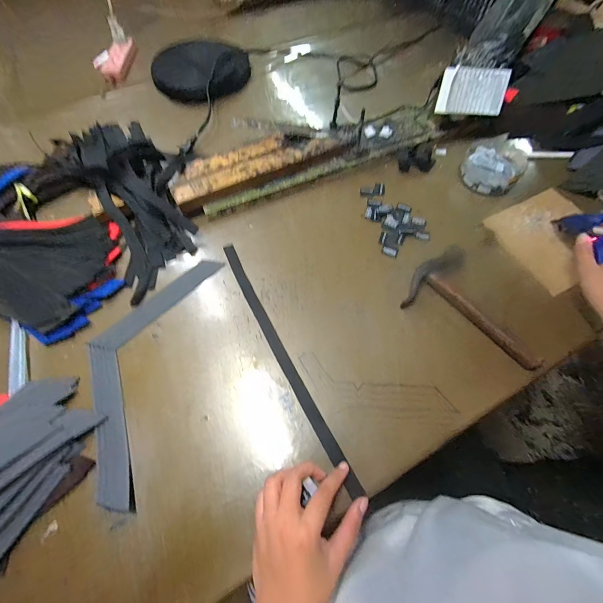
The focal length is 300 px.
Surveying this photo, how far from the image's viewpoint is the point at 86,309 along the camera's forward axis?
40.1 centimetres

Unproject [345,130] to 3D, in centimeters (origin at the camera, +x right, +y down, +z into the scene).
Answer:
(7.9, -30.5, 53.9)

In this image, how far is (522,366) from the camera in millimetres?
380

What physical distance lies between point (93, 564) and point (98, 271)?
13.24 inches

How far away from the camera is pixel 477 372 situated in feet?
1.25

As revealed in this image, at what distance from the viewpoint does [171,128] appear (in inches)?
24.07

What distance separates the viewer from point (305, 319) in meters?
0.41

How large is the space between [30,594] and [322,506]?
0.28 metres

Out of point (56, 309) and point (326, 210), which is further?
point (326, 210)

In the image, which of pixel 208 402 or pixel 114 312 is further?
pixel 114 312

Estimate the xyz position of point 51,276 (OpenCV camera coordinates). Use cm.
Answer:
(-33.0, -3.3, 39.9)

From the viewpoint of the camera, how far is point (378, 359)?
1.279ft

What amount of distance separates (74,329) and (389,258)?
44.7 centimetres

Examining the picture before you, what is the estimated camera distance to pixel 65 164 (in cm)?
50.4

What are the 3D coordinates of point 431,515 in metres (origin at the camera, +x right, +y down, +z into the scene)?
(0.149, 0.246, 0.347)

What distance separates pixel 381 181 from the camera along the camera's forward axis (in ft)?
1.75

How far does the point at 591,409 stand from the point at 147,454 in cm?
70.8

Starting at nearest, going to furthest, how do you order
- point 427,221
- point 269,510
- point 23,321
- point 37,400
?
point 269,510, point 37,400, point 23,321, point 427,221

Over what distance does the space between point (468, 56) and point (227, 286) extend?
0.56 m

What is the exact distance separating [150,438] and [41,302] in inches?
8.81

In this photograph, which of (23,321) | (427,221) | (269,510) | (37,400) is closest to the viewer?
(269,510)

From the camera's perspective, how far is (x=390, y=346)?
0.40 meters

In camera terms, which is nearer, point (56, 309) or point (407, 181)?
point (56, 309)
